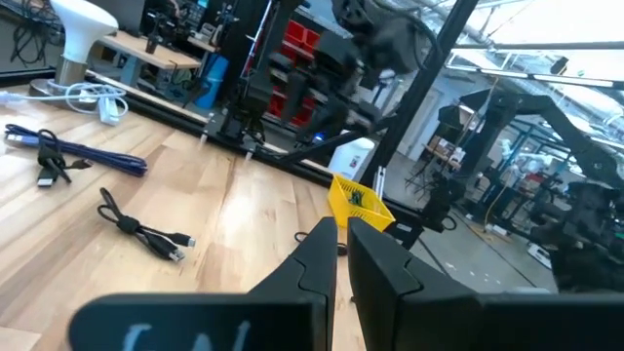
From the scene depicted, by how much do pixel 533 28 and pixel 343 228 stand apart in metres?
4.844

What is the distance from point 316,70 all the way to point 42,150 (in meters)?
0.366

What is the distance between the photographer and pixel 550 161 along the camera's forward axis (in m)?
4.014

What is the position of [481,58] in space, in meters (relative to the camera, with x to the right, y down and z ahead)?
(2.407, -1.726, 4.529)

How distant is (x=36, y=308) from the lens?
0.234 metres

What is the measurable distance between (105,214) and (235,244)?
0.154 m

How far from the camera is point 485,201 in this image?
14.304 ft

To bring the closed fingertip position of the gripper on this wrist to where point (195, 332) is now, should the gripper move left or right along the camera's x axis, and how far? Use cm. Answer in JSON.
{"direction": "left", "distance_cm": 2.4}

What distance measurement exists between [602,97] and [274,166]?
17.425ft

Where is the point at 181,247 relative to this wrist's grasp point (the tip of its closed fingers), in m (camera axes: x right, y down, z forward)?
(-0.165, 0.061, 0.258)

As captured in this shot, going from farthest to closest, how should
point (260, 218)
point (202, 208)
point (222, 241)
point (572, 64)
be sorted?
point (572, 64) → point (260, 218) → point (202, 208) → point (222, 241)

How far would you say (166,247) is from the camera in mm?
341

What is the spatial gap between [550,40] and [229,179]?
4.996m

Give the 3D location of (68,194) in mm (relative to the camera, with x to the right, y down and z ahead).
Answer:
(-282, 19, 359)

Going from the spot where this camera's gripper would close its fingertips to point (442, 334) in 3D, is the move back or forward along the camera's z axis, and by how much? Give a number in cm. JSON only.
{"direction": "back", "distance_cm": 6.7}

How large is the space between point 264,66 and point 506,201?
4543 mm

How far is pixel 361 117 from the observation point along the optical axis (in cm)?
46.2

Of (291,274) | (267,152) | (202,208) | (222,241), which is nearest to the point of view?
(291,274)

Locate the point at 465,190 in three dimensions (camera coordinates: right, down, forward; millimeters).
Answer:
(414, 34, 863)

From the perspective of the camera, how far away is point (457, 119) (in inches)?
168.91

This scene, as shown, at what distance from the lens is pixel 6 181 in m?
0.333

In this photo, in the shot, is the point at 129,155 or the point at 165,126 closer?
the point at 129,155

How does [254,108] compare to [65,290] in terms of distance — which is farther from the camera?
[254,108]

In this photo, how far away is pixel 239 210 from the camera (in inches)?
19.85

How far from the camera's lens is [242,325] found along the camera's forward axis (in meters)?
0.035

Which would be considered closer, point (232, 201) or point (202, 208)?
point (202, 208)

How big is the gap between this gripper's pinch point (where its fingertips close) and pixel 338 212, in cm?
53.1
